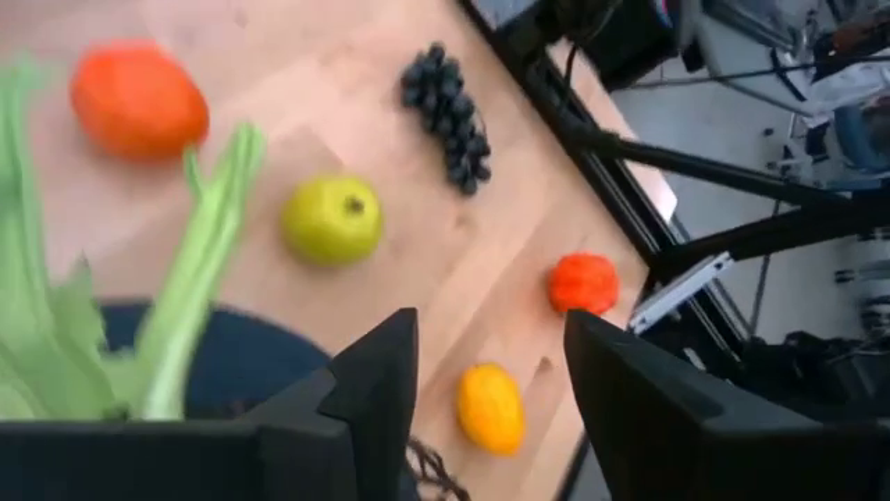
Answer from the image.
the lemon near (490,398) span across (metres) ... 0.053
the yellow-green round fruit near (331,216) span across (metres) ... 0.072
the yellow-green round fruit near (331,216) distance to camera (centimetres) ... 31.4
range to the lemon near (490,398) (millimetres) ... 371
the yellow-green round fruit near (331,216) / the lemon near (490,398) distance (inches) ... 7.6
